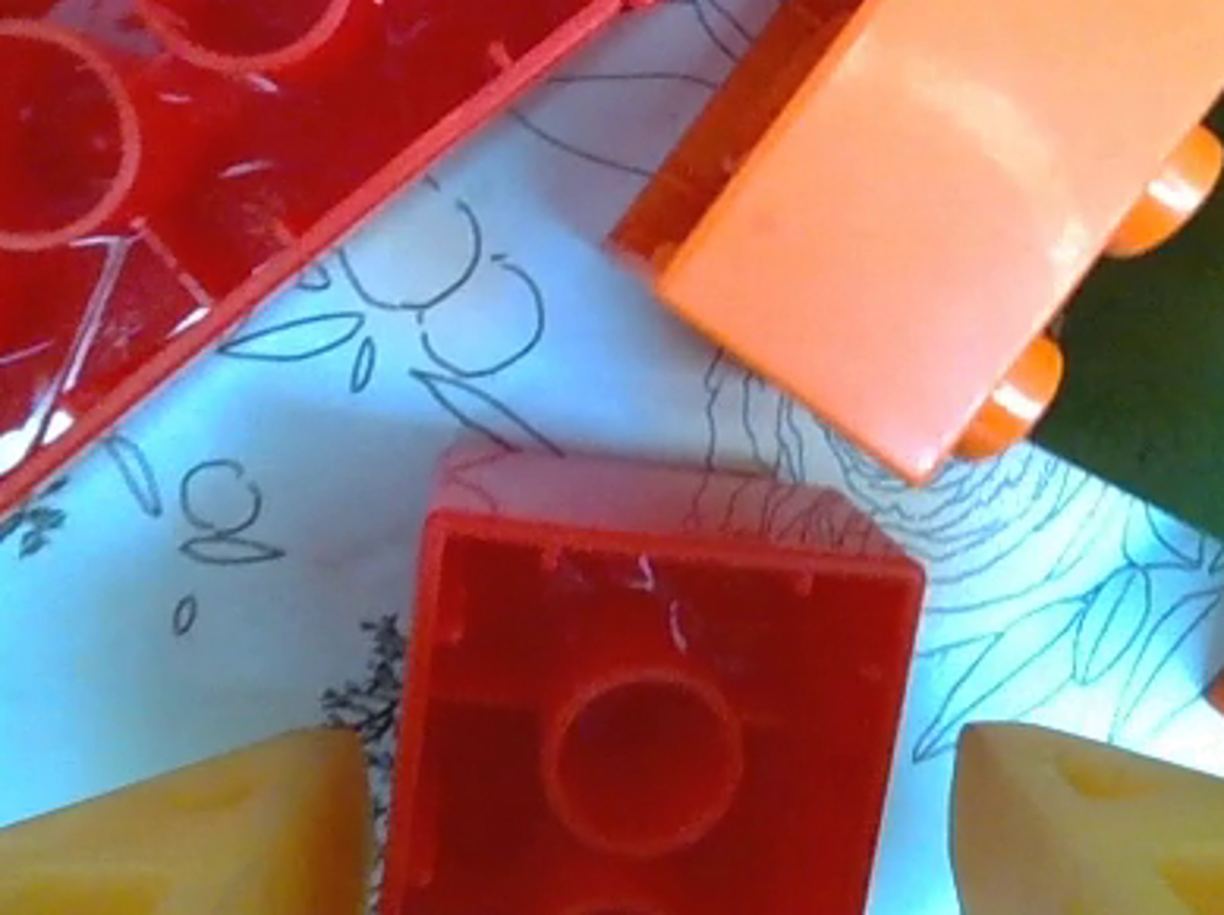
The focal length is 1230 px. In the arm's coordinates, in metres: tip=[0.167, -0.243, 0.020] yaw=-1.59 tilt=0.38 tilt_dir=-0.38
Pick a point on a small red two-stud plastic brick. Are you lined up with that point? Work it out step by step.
Small red two-stud plastic brick: pixel (637, 787)
Where the gripper would land: (663, 780)
Offset right in the image ≈ -0.004 m
Offset up in the image ≈ 0.006 m
Image right, in the arm's axes = (cos(yaw), sin(yaw)) = (cos(-1.59), sin(-1.59)) = (-0.019, -1.000)
Image up, in the arm's axes = (-sin(yaw), cos(yaw)) = (1.000, -0.019)
Move = offset right * image right + offset up * image up = -0.004 * (-0.019, -1.000) + 0.006 * (1.000, -0.019) = (0.006, 0.004) m
Goal = tip + move = (0.167, -0.243) + (0.006, 0.004) = (0.173, -0.239) m
Length of the move = sqrt(0.006^2 + 0.004^2) = 0.007 m
Lined up (within 0.02 m)? 0.007 < 0.02, so yes
